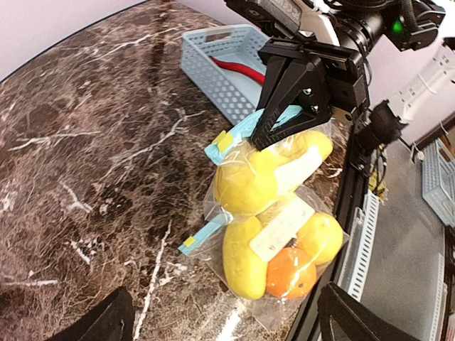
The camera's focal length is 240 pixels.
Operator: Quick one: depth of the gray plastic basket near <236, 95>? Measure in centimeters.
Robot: Roughly 39.9 cm from the viewpoint.
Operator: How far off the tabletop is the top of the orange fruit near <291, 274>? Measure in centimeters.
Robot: It reaches 7.2 cm.
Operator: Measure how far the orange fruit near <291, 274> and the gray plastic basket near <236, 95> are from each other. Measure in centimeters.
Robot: Best guess: 29.1 cm.
